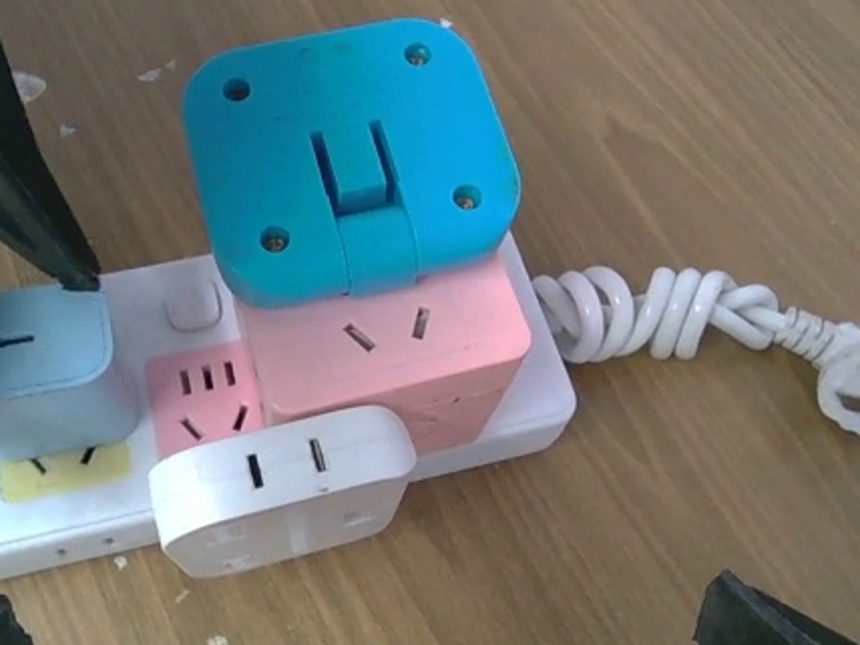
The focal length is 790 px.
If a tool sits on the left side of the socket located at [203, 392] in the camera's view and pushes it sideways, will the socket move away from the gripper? no
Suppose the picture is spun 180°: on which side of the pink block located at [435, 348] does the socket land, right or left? right
